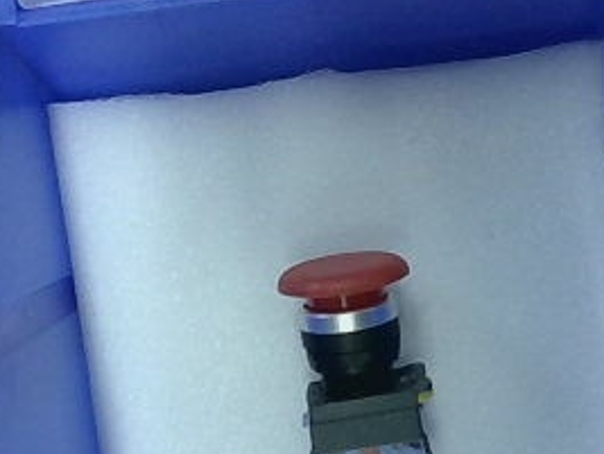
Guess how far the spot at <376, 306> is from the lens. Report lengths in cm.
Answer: 29.7
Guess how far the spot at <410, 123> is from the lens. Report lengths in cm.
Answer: 32.2
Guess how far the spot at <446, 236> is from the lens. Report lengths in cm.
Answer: 32.4
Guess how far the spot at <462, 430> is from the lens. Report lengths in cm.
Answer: 32.9
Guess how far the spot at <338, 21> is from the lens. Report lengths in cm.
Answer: 30.1
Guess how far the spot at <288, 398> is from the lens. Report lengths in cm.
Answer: 33.0
